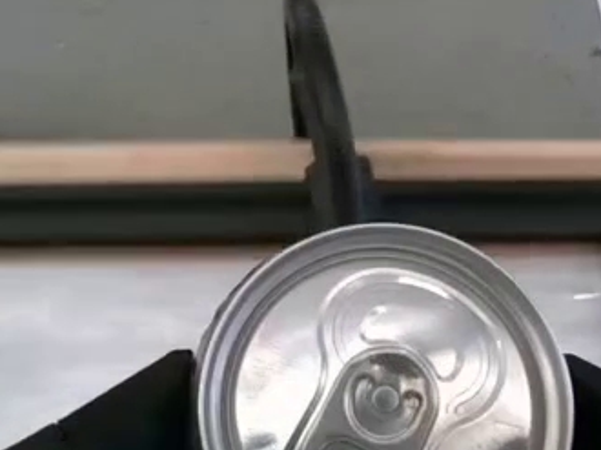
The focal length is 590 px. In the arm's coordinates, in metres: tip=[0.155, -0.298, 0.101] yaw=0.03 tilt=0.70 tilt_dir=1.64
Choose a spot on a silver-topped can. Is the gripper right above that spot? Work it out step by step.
Silver-topped can: at (385, 401)
Where the gripper would land: (375, 377)
Gap right in the image ≈ 0.001 m
Gap up in the image ≈ -0.008 m
Image right, in the arm's axes = (cos(yaw), sin(yaw)) = (cos(0.03), sin(0.03)) = (1.000, 0.030)
Image up, in the arm's axes = (-sin(yaw), cos(yaw)) = (-0.030, 1.000)
Move = gap right × image right + gap up × image up = 0.001 × (1.000, 0.030) + (-0.008) × (-0.030, 1.000) = (0.001, -0.008) m
Target = tip + move = (0.155, -0.298) + (0.001, -0.008) = (0.156, -0.306) m
Distance to move = √(0.001² + (-0.008)²) = 0.008 m
Lined up (within 0.02 m)? 0.008 < 0.02, so yes
